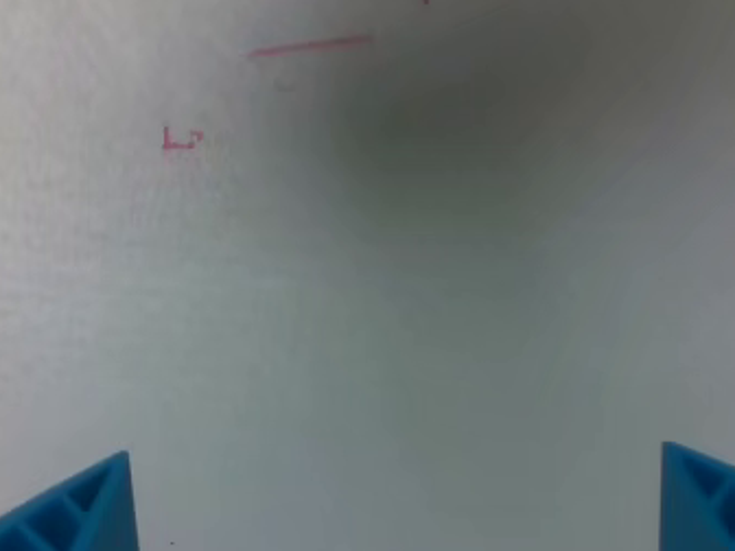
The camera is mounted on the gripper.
What depth does the camera see the pale board at 114,283 at (cm)? 30.6 cm
Give the depth of the spot at 5,156 relative to the camera. Answer in cm. 29.6 cm
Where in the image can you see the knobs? can't see any knobs
